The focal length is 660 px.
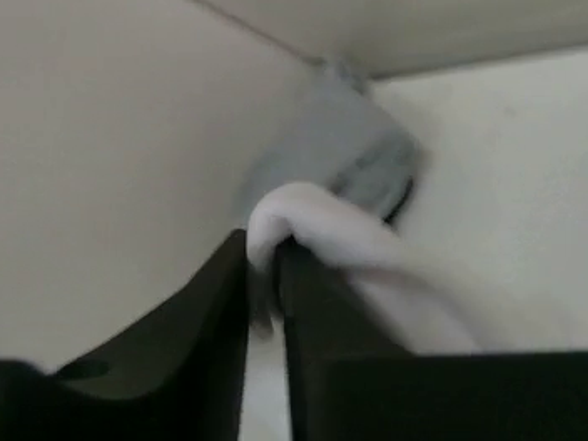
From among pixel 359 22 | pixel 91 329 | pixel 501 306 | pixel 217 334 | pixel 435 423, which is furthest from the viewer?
pixel 91 329

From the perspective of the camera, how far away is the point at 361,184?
54.8 cm

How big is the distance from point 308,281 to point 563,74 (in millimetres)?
443

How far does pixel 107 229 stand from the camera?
2.402 ft

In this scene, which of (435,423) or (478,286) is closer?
(435,423)

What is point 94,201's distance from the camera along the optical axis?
722 millimetres

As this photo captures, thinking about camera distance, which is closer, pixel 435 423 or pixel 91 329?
pixel 435 423

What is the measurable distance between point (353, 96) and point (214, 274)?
51.8 centimetres

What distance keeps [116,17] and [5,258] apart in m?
0.285

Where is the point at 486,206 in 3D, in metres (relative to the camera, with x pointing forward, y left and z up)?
(0.507, -0.148, 0.011)

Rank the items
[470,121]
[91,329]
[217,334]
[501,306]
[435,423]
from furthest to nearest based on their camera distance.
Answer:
1. [91,329]
2. [470,121]
3. [501,306]
4. [217,334]
5. [435,423]

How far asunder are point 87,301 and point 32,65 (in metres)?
0.261

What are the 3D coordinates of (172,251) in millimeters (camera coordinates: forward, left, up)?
(773, 141, -35)

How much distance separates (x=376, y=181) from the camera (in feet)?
1.785

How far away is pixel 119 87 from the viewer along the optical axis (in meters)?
0.723

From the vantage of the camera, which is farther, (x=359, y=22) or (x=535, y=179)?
(x=359, y=22)

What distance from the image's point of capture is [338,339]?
87 mm

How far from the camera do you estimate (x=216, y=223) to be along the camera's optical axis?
79.6 cm

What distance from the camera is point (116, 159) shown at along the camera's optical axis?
2.395 ft

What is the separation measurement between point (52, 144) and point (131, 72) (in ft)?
0.387

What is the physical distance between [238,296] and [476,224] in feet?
1.348

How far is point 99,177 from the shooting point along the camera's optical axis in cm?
72.2

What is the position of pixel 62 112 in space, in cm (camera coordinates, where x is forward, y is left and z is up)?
(69.6, 24.9, 11.6)
